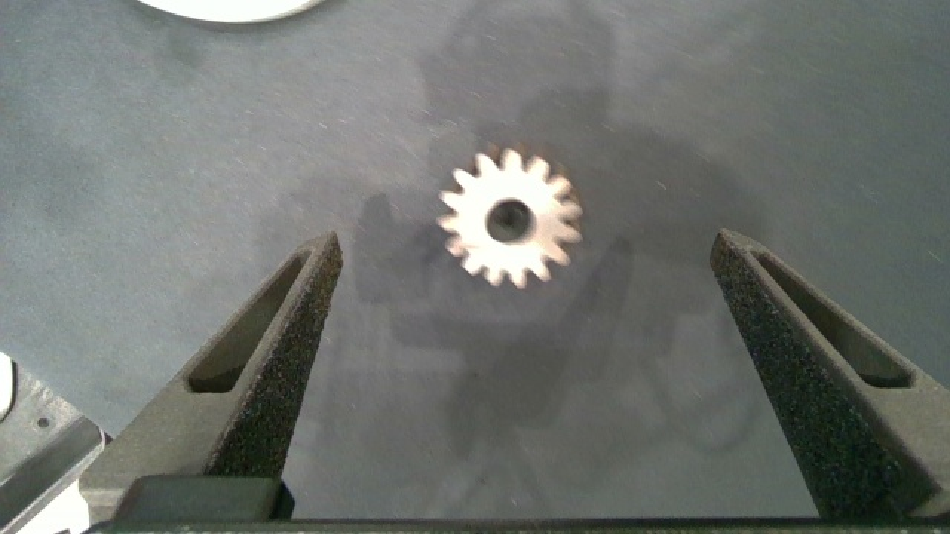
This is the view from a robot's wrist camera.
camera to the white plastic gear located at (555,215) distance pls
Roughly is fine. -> 144 millimetres
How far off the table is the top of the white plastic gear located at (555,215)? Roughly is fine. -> 24 millimetres
